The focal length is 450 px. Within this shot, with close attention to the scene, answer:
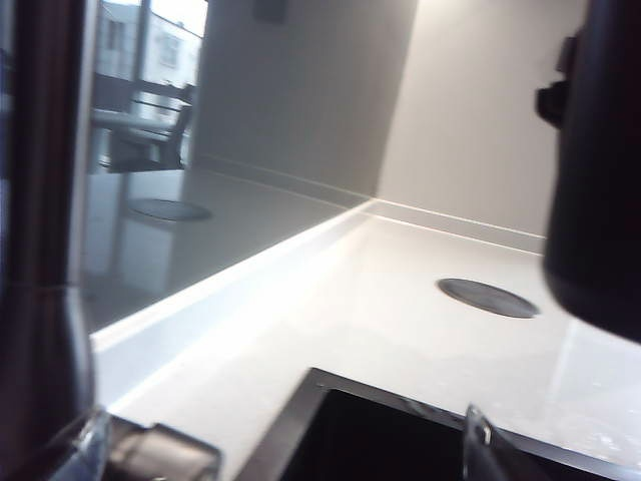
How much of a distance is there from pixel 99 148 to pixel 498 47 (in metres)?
1.12

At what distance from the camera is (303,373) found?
420 millimetres

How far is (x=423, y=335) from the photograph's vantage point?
56.2cm

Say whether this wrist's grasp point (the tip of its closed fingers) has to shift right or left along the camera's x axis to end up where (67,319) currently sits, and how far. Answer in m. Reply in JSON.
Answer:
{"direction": "left", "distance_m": 0.086}

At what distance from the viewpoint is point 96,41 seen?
15.3 centimetres

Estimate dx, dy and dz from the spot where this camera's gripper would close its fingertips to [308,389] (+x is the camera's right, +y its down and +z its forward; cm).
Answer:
(-0.8, 8.8, 29.2)

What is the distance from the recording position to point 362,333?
53.2cm

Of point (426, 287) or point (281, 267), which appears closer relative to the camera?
point (281, 267)

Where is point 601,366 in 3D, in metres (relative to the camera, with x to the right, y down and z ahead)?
(0.342, 0.156, 0.574)

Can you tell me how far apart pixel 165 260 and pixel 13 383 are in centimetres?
25.2

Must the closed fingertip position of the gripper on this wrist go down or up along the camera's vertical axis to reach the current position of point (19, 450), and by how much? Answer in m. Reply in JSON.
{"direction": "down", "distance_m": 0.037}

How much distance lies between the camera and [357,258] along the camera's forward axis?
0.87 meters

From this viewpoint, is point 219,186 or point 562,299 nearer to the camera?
point 562,299

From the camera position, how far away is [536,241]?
120.9 cm

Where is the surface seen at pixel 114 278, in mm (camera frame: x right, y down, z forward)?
(-162, 28, 346)

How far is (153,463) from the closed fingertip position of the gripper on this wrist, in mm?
94

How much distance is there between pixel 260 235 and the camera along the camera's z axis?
605mm

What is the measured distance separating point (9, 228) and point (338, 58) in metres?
0.67

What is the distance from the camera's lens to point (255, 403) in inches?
14.39

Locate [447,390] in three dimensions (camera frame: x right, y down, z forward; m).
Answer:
(0.114, 0.143, 0.440)

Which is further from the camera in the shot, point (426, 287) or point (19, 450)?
point (426, 287)

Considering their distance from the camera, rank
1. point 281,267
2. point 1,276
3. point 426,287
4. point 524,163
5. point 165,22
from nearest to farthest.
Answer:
point 1,276 → point 165,22 → point 281,267 → point 426,287 → point 524,163

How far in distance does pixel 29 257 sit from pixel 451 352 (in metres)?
0.46

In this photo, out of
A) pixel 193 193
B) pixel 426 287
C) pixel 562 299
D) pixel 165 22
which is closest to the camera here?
pixel 562 299

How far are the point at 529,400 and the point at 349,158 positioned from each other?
0.62 m

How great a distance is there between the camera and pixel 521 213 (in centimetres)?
121.7

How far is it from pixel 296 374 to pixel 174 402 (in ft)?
0.36
